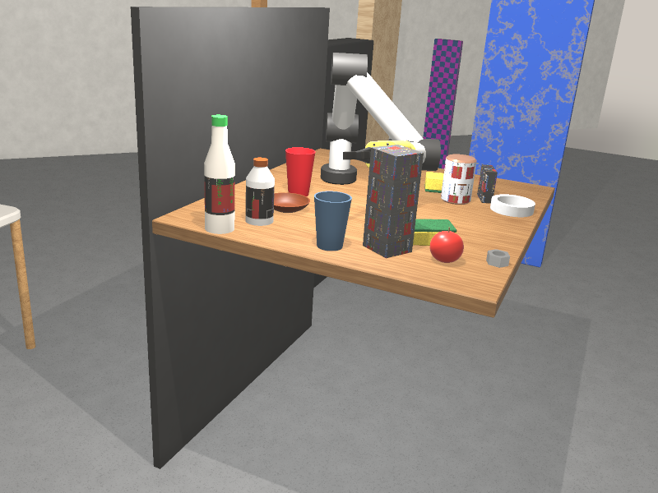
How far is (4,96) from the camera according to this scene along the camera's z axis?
3.910m

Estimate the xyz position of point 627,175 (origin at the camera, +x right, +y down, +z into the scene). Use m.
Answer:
(2.140, -0.511, 4.625)

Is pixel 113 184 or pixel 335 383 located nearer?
pixel 335 383

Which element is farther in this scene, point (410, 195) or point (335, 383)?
point (335, 383)

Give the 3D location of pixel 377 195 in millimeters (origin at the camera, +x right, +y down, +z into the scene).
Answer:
(92, -97, 1217)

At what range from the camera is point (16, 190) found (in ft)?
11.437

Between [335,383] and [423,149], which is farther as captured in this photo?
[335,383]

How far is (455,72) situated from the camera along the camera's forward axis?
3696 mm

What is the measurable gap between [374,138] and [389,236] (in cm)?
243.7

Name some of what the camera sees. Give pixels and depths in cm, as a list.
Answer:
- cup [331,218]: 121.5 cm
- bottle [220,181]: 125.5 cm

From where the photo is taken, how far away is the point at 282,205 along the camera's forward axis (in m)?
1.479

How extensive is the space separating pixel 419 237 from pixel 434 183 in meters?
0.393

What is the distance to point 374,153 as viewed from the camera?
120.4cm

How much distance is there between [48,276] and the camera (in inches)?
99.57

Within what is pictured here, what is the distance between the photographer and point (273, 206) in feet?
4.478

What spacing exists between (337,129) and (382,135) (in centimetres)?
211.0

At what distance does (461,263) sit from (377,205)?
0.639ft

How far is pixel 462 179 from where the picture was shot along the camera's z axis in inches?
60.97
